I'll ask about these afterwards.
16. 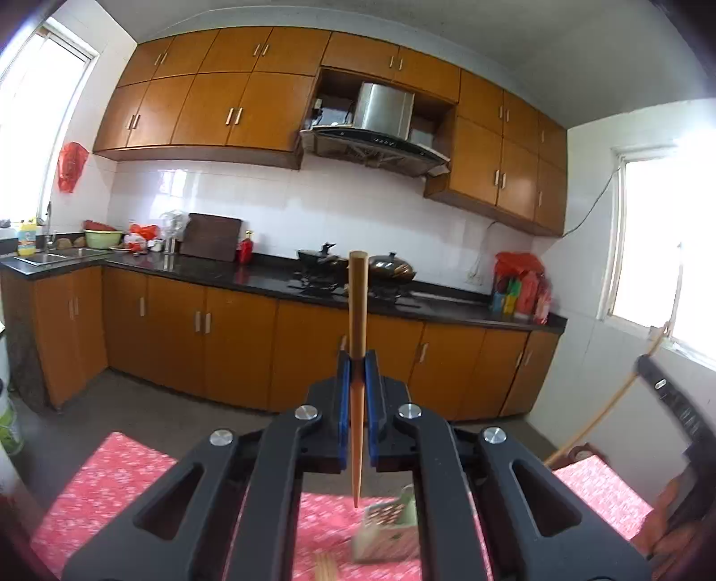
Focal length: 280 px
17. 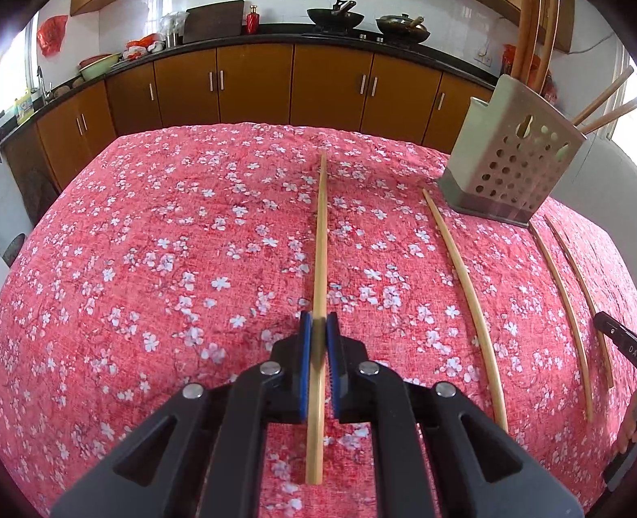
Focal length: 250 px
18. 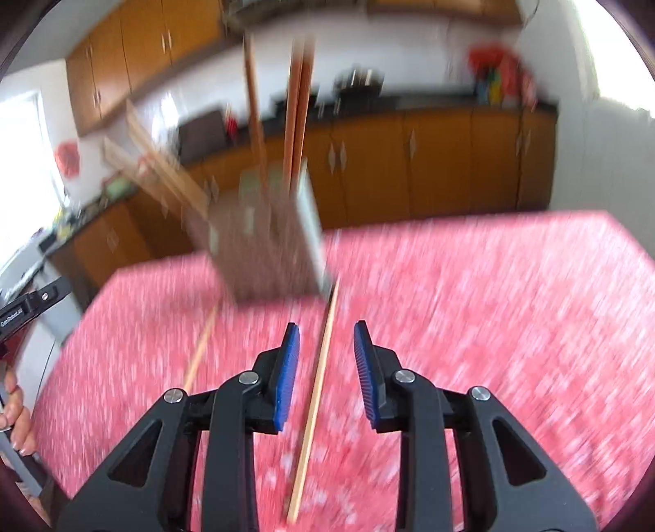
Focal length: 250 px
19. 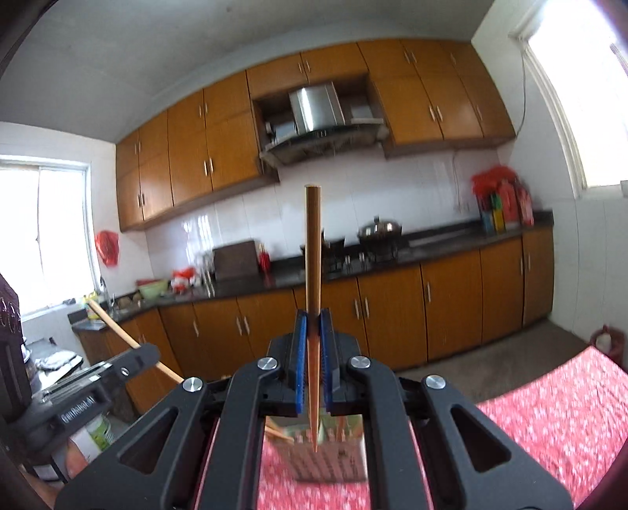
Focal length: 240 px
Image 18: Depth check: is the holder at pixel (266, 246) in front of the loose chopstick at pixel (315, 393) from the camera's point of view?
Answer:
No.
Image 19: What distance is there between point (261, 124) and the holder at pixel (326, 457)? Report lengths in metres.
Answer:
1.98 meters.
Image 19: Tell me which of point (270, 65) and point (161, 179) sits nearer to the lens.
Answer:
Point (270, 65).
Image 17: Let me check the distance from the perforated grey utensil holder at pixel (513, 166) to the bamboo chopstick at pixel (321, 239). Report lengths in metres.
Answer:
0.19 meters.
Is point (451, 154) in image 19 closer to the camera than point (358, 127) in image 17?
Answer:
No.
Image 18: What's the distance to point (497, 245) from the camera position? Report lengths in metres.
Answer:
0.32 meters.
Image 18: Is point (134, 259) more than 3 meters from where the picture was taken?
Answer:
No.
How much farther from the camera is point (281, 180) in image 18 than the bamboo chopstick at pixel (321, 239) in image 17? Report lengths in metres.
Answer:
0.04 meters.
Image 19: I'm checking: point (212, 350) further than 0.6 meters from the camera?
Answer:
Yes.
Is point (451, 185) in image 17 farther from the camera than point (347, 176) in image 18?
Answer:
No.
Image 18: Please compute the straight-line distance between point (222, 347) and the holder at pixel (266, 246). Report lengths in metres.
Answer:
0.13 meters.
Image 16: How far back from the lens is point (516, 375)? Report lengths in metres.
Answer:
1.60 meters.
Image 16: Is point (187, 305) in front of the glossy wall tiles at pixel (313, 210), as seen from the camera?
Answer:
Yes.
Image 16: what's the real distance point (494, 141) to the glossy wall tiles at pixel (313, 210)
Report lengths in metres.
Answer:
1.34 meters.
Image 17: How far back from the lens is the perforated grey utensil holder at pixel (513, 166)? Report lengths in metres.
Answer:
0.17 meters.
